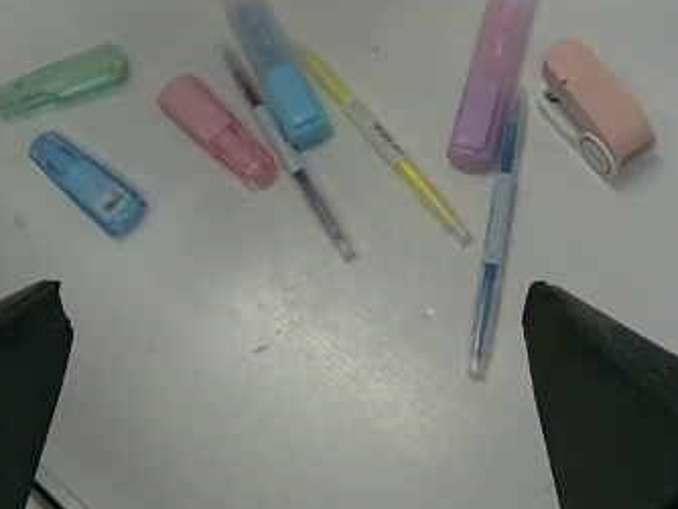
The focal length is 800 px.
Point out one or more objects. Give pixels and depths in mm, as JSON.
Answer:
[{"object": "blue pen", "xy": [492, 238], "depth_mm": 385}, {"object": "yellow pen", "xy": [390, 147], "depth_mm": 416}, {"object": "green marker", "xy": [59, 82], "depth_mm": 464}, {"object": "light-blue marker", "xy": [279, 65], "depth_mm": 439}, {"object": "dark pen", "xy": [291, 157], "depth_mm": 424}, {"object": "pink stapler", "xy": [599, 102], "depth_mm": 371}]

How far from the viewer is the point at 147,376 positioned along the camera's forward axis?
1.309 ft

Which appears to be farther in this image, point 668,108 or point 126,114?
point 126,114

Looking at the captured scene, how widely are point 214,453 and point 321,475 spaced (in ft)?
0.17

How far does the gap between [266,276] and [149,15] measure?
19.4 cm

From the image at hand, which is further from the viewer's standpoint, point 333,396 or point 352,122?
point 352,122

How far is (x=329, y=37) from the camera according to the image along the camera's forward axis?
17.80 inches

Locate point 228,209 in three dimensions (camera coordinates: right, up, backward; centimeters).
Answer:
(-5.9, 2.4, -42.4)

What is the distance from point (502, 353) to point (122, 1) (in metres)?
0.32

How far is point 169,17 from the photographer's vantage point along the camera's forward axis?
0.48 metres

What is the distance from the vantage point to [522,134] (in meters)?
0.41

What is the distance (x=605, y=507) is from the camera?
0.11m

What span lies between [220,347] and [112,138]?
145 millimetres

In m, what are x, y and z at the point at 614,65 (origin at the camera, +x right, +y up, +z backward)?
(0.144, 0.099, -0.414)

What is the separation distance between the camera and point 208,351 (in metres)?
0.40

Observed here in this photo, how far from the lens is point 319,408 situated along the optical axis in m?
0.38

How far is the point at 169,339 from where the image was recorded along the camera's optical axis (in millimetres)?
404

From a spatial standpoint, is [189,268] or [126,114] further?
[126,114]
